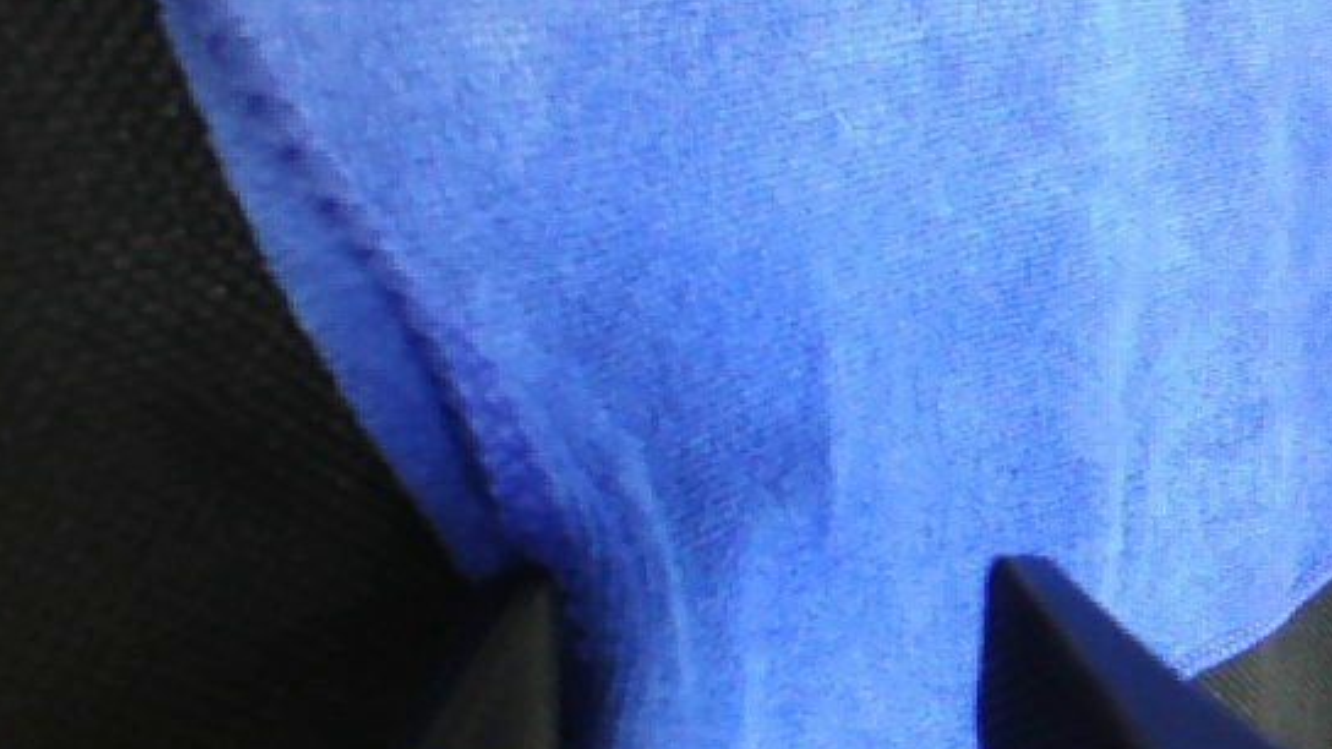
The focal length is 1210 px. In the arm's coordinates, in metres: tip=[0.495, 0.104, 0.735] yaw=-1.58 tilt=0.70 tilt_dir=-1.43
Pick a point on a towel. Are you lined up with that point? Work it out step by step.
Towel: pixel (907, 167)
Spot straight below the gripper: (675, 601)
Gap right in the image ≈ 0.041 m
Gap up in the image ≈ 0.043 m
Image right, in the arm's axes = (cos(yaw), sin(yaw)) = (cos(-1.58), sin(-1.58)) = (-0.009, -1.000)
Image up, in the arm's axes = (-sin(yaw), cos(yaw)) = (1.000, -0.009)
Move = gap right × image right + gap up × image up = 0.041 × (-0.009, -1.000) + 0.043 × (1.000, -0.009) = (0.043, -0.041) m
New position = tip + move = (0.495, 0.104) + (0.043, -0.041) = (0.538, 0.063) m
Length of the move = √(0.043² + (-0.041)²) = 0.059 m
Lined up (within 0.02 m)? 0.059 ≥ 0.02, so no
